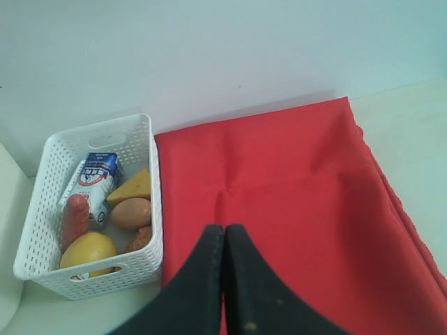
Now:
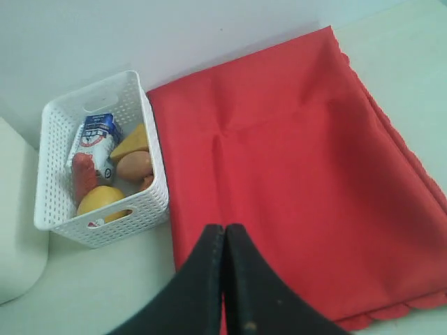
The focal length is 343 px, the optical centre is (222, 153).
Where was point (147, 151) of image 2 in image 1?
[147, 199]
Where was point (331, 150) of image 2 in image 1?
[339, 227]
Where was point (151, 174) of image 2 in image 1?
[147, 226]
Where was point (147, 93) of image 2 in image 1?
[155, 136]
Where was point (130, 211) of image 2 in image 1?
[120, 268]
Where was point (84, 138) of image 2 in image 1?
[83, 176]
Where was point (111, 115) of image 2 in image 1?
[115, 155]
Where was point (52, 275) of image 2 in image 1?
[22, 323]
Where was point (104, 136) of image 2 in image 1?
[104, 176]
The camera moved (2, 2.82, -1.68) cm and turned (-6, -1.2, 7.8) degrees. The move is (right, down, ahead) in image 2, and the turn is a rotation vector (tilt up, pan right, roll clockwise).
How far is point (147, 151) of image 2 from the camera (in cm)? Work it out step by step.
In image 1: (147, 199)
Lens distortion: small
With the camera's turn undone = (147, 199) rotated by (6, 1.2, -7.8) degrees = (160, 172)
Shift in y = 172 - 151 = 21 px
Pixels from centre = 172 - 153 = 19 px
Depth = (focal length * move down - pixels from centre * move ahead) / shift = (343 * 2.82 - 19 * (-1.68)) / 21 = (967.26 - (-31.92)) / 21 = 999.18 / 21 = 47.6 cm
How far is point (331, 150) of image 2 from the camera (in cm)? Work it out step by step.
In image 1: (339, 227)
Lens distortion: small
With the camera's turn undone = (339, 227) rotated by (6, 1.2, -7.8) degrees = (352, 174)
Shift in y = 174 - 150 = 24 px
Pixels from centre = 174 - 153 = 21 px
Depth = (focal length * move down - pixels from centre * move ahead) / shift = (343 * 2.82 - 21 * (-1.68)) / 24 = (967.26 - (-35.28)) / 24 = 1002.54 / 24 = 41.8 cm
